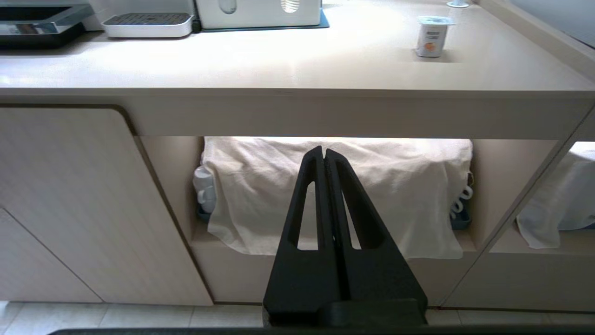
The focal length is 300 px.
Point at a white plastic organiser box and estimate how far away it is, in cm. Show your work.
Location: (226, 14)
Edges: (199, 14), (320, 14)
Size in the image = 320 - 199 = 121 px
Real size: about 27.4 cm
Depth = focal length * real size / size in the image = 300 * 27.4 / 121 = 67.9 cm
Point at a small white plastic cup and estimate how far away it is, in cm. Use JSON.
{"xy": [434, 23], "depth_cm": 54.4}
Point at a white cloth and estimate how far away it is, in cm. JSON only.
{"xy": [412, 171], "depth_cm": 78.7}
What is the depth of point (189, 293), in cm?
103.4
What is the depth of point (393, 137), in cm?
56.1
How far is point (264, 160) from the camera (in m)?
0.839
